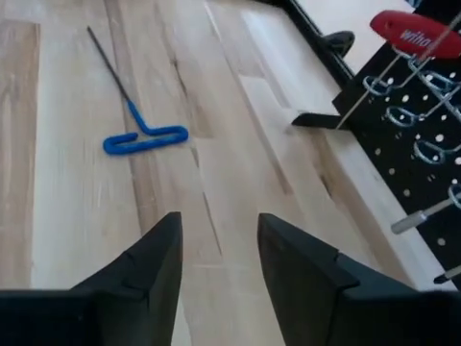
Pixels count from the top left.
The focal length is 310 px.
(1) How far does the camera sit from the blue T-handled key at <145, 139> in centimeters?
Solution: 27.1 centimetres
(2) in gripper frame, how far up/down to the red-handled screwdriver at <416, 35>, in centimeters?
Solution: up by 7.4 centimetres
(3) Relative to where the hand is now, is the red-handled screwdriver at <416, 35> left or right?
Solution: right
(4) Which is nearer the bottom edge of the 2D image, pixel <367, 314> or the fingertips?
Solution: pixel <367, 314>
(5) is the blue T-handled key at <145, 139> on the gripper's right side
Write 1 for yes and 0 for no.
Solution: 0
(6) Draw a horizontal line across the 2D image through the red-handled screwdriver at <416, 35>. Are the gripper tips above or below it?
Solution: below
